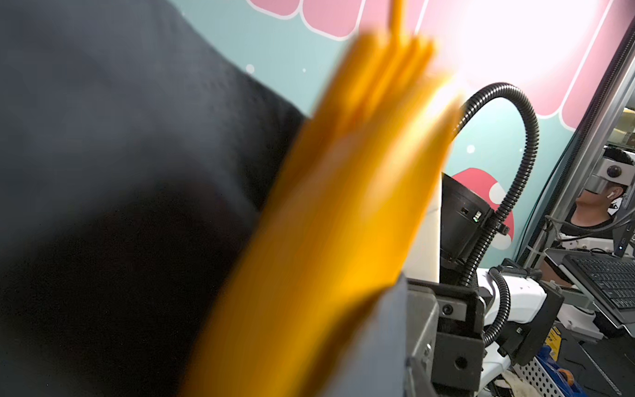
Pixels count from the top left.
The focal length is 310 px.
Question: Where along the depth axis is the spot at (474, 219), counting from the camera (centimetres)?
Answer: 21.7

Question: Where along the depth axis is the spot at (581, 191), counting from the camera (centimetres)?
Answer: 54.8

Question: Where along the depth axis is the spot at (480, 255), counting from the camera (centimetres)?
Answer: 21.6

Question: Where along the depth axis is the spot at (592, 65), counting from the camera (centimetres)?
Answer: 50.9

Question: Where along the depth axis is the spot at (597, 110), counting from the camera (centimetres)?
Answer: 51.3

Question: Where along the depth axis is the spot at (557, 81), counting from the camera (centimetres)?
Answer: 52.6

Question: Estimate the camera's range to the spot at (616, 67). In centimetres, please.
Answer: 49.3

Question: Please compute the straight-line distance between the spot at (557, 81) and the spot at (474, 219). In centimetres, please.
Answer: 51.1

